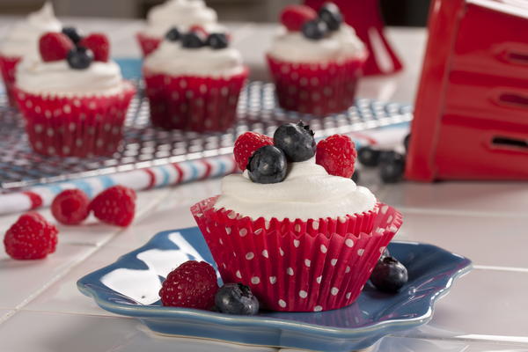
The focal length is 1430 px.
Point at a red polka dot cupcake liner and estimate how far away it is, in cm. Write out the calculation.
Pixel: (298, 255)
Endpoints: (210, 250), (377, 259)
Span in the image = √((377 − 210)² + (259 − 250)²) = 167 px
Real span ≈ 6.2 cm
Distance = focal length × real span / span in the image = 1430 × 6.2 / 167 = 53.1 cm
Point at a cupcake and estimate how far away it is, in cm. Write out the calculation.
Pixel: (297, 222)
Endpoints: (235, 157), (363, 283)
Span in the image = √((363 − 235)² + (283 − 157)²) = 180 px
Real span ≈ 6.7 cm
Distance = focal length × real span / span in the image = 1430 × 6.7 / 180 = 53.2 cm
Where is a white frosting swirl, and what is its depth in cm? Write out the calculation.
Pixel: (296, 194)
Endpoints: (216, 200), (373, 194)
Span in the image = √((373 − 216)² + (200 − 194)²) = 157 px
Real span ≈ 5.8 cm
Distance = focal length × real span / span in the image = 1430 × 5.8 / 157 = 52.8 cm
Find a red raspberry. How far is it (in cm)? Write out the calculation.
Pixel: (190, 286)
Endpoints: (159, 295), (216, 278)
Span in the image = √((216 − 159)² + (295 − 278)²) = 59 px
Real span ≈ 2.1 cm
Distance = focal length × real span / span in the image = 1430 × 2.1 / 59 = 50.9 cm
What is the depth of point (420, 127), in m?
0.71
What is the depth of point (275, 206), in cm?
52.0
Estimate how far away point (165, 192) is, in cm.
71.5
